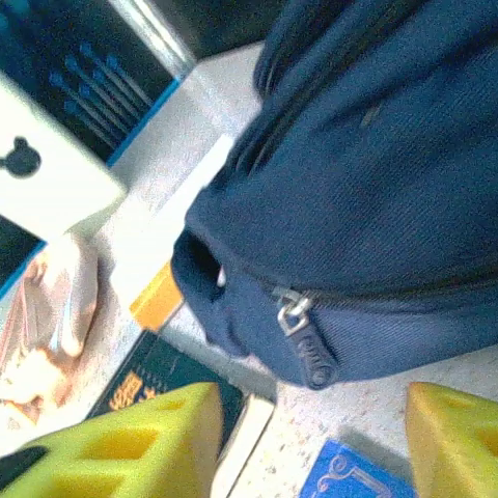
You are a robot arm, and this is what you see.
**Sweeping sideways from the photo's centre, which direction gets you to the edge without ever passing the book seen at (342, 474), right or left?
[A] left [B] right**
A

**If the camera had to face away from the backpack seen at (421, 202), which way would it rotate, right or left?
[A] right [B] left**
B

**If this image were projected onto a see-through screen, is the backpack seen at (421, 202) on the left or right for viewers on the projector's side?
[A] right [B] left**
A

